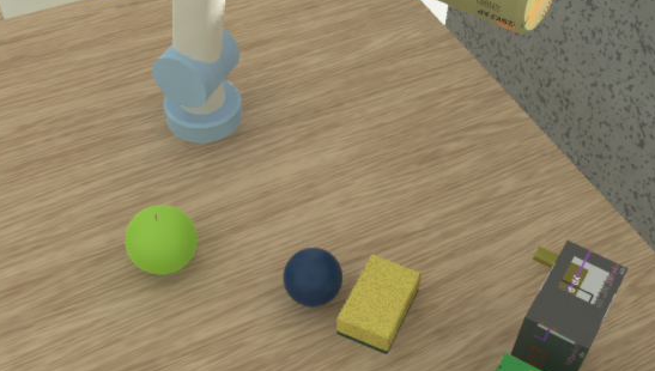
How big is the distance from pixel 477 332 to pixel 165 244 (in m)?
0.359

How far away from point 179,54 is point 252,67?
0.663 feet

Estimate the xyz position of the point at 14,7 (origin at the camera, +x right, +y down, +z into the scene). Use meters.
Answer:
(-0.959, -0.547, 2.553)

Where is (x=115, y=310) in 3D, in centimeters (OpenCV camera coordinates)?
(-23.5, 14.0, 90.9)

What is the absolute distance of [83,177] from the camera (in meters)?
1.037

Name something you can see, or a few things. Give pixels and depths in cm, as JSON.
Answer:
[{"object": "sponge", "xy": [378, 304], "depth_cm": 87.5}, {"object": "ball", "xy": [313, 277], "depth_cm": 86.7}]

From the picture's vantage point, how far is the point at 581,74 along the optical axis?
1.355 metres

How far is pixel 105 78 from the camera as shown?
45.63 inches

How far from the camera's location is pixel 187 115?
1.063m

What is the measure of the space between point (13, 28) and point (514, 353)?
88.8 cm

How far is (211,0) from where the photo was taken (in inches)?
36.37

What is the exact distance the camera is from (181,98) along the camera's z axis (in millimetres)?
1032

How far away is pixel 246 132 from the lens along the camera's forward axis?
1094 mm

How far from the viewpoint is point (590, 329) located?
2.305 ft
